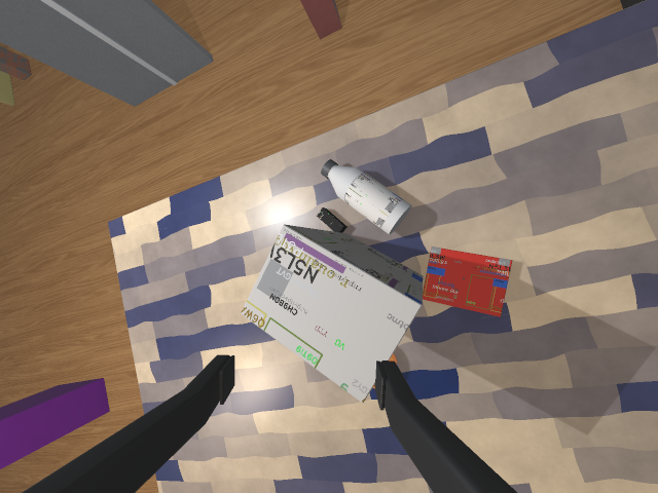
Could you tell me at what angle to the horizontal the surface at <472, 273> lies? 0 deg.
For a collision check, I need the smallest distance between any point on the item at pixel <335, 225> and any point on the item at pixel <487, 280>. 0.143 metres.
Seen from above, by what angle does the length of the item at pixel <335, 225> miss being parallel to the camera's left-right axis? 41 deg.
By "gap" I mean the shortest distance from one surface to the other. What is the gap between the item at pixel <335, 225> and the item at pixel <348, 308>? 0.006 metres.
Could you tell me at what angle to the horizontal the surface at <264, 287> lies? 0 deg.
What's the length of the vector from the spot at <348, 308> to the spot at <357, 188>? 0.233 metres.
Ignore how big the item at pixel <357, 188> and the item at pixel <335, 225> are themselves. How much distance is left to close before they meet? 0.031 metres.
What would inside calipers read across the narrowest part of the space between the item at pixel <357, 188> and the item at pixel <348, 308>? 0.034 metres.
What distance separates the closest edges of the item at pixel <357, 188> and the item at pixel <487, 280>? 0.062 metres.
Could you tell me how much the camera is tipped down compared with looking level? 71 deg.
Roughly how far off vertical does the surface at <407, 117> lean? 90 deg.
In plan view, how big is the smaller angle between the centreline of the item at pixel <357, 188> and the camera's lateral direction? 38 deg.
